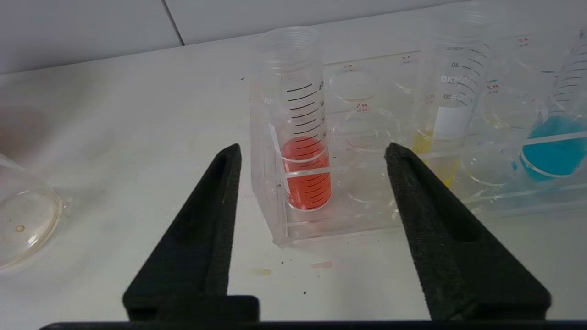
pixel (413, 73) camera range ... 0.28 m
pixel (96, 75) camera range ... 0.34 m
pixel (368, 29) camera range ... 0.34 m
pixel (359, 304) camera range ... 0.17 m
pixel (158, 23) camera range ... 0.33 m
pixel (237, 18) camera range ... 0.34 m
